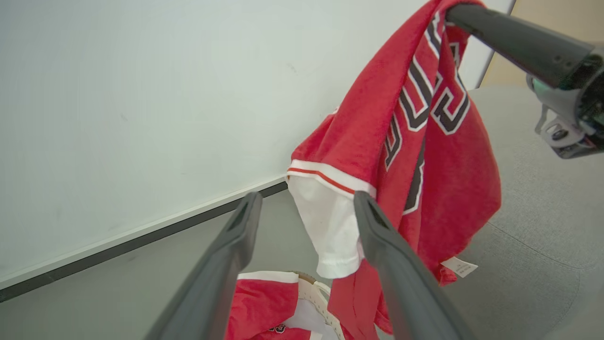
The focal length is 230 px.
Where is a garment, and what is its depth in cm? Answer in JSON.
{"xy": [399, 147], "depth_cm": 16.4}
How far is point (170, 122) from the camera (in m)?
0.55
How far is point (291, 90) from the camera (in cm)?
68.6
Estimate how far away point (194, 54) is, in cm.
50.4
